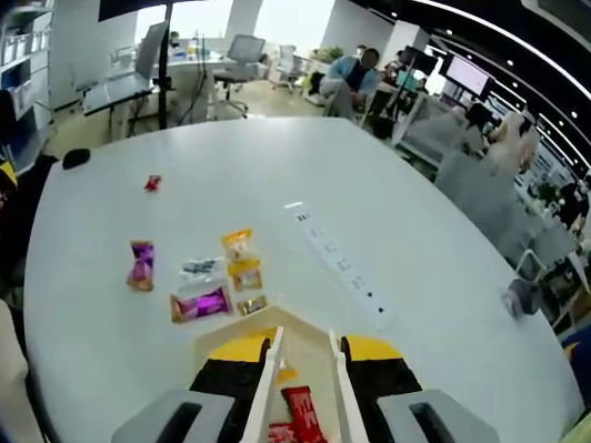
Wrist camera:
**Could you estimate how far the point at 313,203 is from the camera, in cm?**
50.9 centimeters

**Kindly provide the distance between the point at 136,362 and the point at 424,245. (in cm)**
60.8 centimeters

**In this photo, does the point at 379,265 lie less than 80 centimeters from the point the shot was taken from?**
Yes

